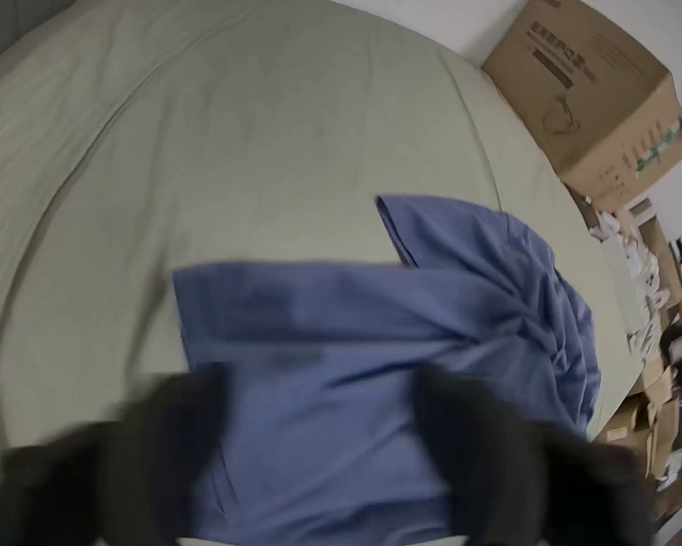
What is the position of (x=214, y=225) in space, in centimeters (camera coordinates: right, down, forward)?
(-9.4, -3.5, 18.8)

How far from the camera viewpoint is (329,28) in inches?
16.52

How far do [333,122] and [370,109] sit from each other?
0.08m

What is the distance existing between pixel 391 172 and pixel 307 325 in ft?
0.63

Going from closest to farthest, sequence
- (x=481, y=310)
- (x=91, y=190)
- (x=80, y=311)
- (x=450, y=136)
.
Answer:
(x=80, y=311) < (x=91, y=190) < (x=481, y=310) < (x=450, y=136)

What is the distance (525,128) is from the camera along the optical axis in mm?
635

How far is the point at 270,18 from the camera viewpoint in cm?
36.7

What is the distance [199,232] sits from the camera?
0.597 ft

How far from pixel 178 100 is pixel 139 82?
0.233 feet

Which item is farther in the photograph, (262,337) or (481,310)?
(481,310)

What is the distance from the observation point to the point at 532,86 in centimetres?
61.3

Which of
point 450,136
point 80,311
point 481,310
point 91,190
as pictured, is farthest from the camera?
point 450,136

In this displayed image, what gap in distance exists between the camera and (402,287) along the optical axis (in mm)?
199

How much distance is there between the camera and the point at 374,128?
0.30 meters

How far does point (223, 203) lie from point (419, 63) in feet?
1.92

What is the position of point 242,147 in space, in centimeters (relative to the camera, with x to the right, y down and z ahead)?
(-8.9, -11.4, 22.3)

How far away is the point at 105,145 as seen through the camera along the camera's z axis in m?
0.17

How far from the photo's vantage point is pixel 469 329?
22.1 cm

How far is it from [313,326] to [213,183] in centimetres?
13.9

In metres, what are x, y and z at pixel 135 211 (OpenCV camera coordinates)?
(-0.155, -0.044, 0.166)

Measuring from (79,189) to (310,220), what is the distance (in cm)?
20.3

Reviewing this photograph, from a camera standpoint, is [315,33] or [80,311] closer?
[80,311]

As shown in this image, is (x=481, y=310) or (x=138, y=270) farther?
(x=481, y=310)
